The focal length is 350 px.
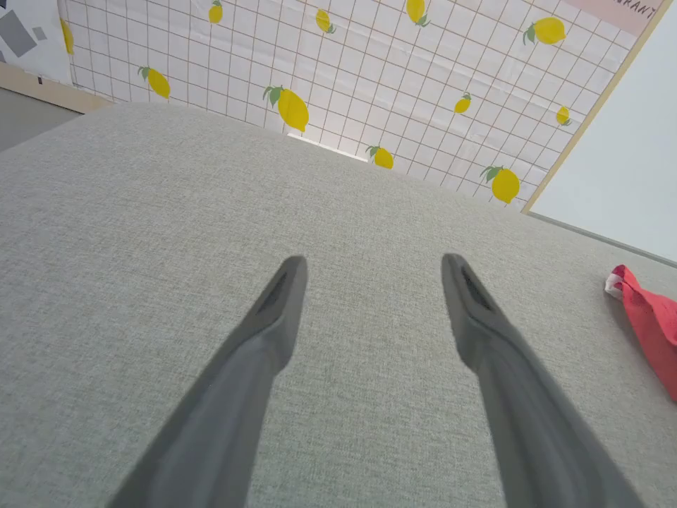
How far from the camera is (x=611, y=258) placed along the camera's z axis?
370 mm

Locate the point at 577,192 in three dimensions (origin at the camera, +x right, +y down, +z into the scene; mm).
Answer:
(706, -183, 969)

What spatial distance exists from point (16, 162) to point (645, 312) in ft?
1.563

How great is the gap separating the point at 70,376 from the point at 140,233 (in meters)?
0.091

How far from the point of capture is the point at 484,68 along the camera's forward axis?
678 millimetres

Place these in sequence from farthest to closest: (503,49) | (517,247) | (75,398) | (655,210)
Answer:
(655,210), (503,49), (517,247), (75,398)

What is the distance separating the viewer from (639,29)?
58.9 centimetres

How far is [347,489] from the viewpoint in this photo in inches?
5.53

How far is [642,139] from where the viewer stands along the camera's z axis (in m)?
0.848

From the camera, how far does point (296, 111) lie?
797 mm

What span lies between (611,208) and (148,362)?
124.4cm

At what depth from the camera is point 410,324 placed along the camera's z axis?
0.213 meters

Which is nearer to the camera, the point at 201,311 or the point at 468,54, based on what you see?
the point at 201,311

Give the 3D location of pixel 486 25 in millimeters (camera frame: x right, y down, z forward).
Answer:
(285, -445, 633)

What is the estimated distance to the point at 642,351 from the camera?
0.824 feet

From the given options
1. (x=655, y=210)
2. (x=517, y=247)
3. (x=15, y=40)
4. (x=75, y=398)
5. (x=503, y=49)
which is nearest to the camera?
(x=75, y=398)

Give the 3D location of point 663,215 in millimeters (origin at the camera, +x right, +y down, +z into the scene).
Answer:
(995, -117, 970)

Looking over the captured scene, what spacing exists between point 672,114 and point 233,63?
3.581 ft

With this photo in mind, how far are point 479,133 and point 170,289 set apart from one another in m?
0.759

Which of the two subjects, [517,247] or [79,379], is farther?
[517,247]

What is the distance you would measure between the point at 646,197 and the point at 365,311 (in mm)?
1178

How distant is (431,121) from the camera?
76.2 centimetres

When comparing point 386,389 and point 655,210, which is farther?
point 655,210
